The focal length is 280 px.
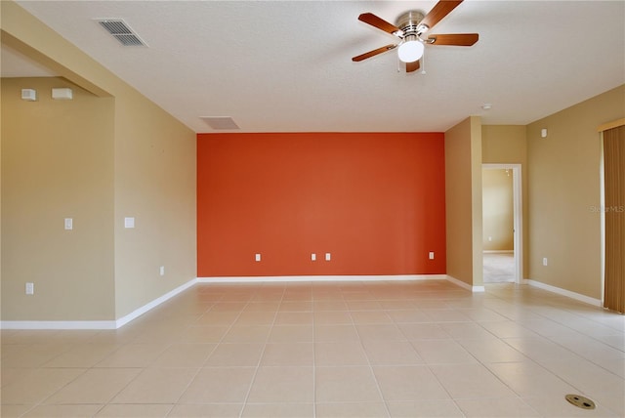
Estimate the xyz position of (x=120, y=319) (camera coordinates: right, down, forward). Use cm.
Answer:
(-220, 127, 318)

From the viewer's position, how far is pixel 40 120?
10.2 ft

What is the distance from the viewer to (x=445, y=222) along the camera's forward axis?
5348 millimetres

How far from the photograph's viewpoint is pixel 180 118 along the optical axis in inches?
178

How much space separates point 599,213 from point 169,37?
5.53m

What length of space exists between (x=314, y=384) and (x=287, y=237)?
338 cm

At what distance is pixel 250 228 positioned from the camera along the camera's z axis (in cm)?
531

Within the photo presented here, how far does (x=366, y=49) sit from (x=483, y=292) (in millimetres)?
4044

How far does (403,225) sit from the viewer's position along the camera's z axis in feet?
17.5

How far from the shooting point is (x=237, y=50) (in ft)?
8.57

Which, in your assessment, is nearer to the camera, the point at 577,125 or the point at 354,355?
the point at 354,355

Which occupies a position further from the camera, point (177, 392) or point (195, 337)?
point (195, 337)

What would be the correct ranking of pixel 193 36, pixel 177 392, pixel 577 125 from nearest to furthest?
pixel 177 392, pixel 193 36, pixel 577 125

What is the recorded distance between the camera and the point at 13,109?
3.08 m

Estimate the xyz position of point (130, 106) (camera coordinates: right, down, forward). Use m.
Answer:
(-2.22, -1.24, 3.38)

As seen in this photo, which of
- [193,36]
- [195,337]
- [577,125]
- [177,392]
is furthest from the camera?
[577,125]

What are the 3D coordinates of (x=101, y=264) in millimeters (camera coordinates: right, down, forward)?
(-2357, 615, 3092)

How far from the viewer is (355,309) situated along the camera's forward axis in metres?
3.71

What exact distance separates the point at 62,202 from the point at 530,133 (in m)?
7.03

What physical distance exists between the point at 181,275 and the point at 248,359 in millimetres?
2825

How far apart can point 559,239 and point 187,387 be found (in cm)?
541

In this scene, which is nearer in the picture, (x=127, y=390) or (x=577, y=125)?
(x=127, y=390)

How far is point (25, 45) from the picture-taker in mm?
2172
